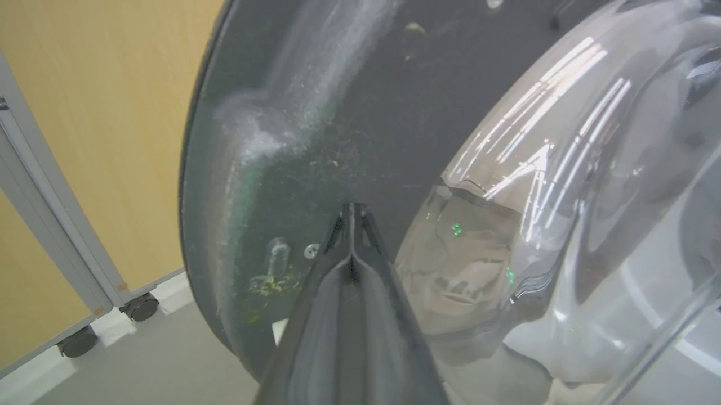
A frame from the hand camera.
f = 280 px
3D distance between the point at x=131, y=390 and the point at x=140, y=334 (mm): 124
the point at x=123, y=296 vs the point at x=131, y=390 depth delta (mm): 88
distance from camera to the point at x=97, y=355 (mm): 586
